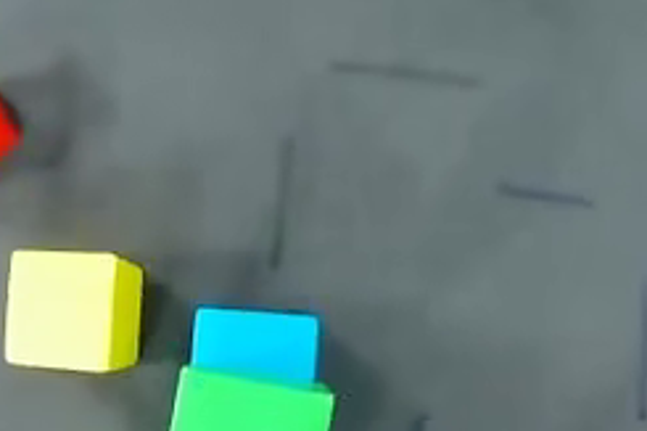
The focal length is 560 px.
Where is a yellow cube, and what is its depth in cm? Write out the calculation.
Location: (72, 305)
Edge pixels: (71, 368), (76, 252)
Apparent span = sqrt((76 - 71)**2 + (368 - 252)**2) = 116 px
Real span ~ 3.0 cm
Distance = focal length * real span / apparent span = 560 * 3.0 / 116 = 14.5 cm
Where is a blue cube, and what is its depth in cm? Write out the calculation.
Location: (254, 345)
Edge pixels: (195, 341), (316, 349)
Apparent span = sqrt((316 - 195)**2 + (349 - 341)**2) = 121 px
Real span ~ 2.9 cm
Distance = focal length * real span / apparent span = 560 * 2.9 / 121 = 13.4 cm
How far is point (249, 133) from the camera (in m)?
0.170
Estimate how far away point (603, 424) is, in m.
0.153
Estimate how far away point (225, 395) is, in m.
0.104
